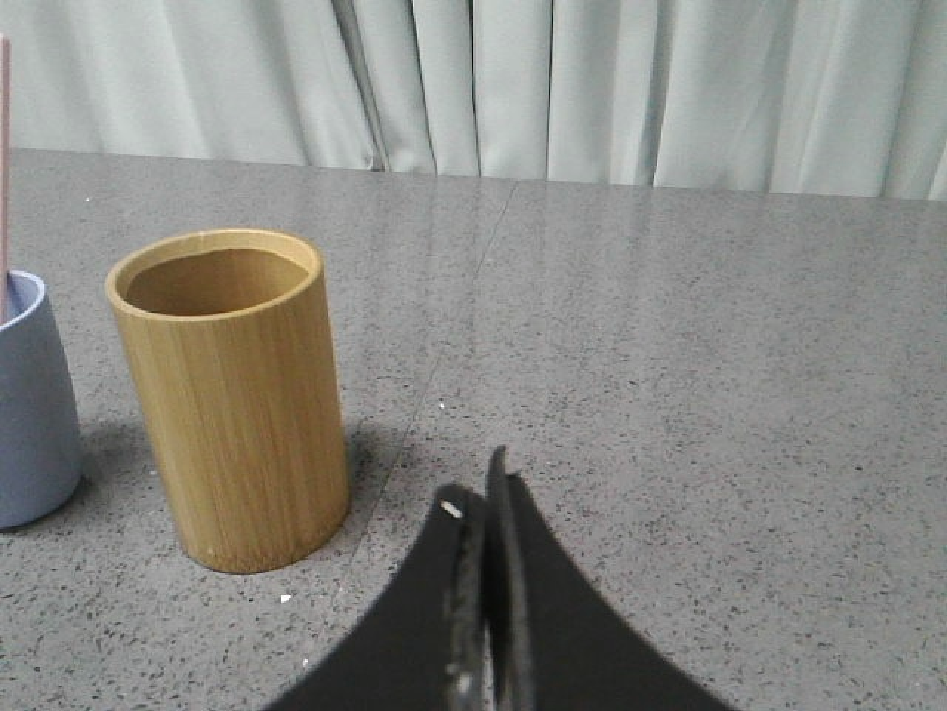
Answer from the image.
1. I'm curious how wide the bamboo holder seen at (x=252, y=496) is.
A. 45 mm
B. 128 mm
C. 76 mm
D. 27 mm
C.
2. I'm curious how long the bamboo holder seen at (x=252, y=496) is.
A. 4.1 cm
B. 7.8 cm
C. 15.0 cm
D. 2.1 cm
C.
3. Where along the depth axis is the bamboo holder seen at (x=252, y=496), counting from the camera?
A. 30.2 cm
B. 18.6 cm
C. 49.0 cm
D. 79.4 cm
A.
